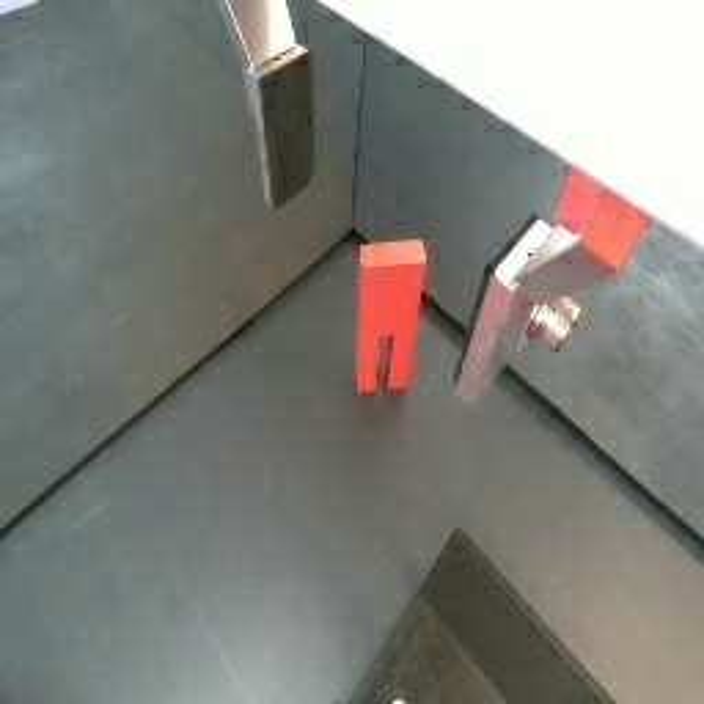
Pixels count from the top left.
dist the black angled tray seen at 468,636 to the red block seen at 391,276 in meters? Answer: About 0.164 m
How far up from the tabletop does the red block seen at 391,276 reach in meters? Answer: About 0.101 m
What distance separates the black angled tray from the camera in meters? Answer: About 0.245 m
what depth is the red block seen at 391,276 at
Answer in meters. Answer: About 0.263 m
